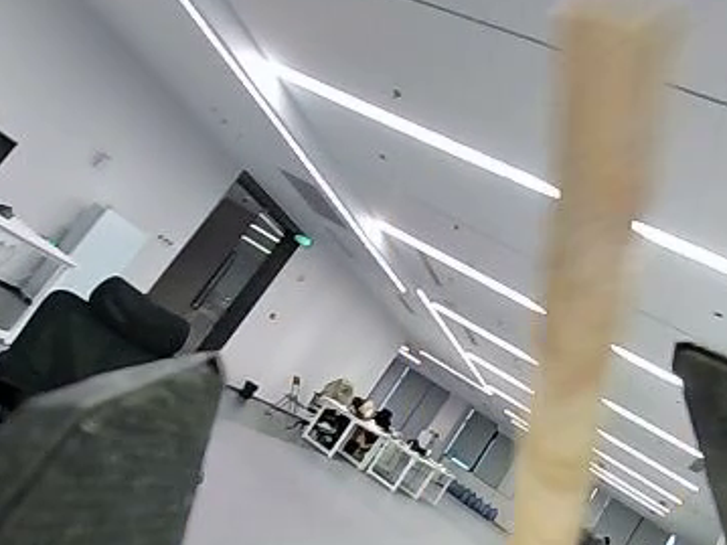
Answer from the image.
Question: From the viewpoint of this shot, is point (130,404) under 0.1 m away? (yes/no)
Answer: Yes

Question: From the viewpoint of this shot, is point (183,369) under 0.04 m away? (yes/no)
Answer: No

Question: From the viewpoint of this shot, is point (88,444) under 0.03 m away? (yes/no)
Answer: No

